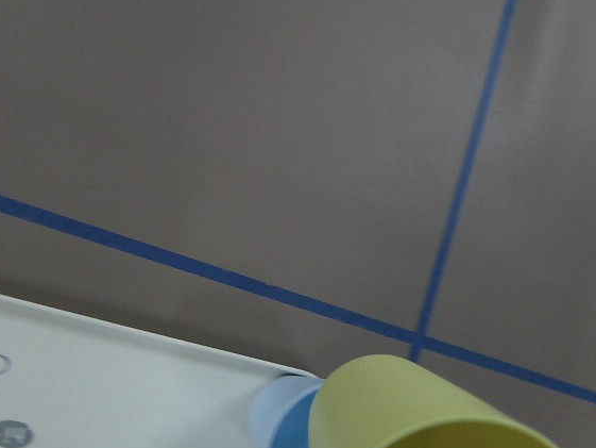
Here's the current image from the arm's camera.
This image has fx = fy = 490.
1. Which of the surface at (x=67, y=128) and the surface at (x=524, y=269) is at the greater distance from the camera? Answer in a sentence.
Between the surface at (x=67, y=128) and the surface at (x=524, y=269), the one lying at greater depth is the surface at (x=524, y=269).
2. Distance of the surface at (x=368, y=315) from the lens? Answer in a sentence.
Looking through the camera, the surface at (x=368, y=315) is about 13.7 in away.
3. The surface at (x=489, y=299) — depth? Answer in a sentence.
The distance from the camera to the surface at (x=489, y=299) is 14.7 in.
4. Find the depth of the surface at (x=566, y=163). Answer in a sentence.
The surface at (x=566, y=163) has a depth from the camera of 15.9 in.
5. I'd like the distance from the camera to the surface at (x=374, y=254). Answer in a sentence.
In this image, the depth of the surface at (x=374, y=254) is roughly 13.9 in.
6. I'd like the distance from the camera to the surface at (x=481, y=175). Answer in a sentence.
The surface at (x=481, y=175) has a depth from the camera of 15.1 in.
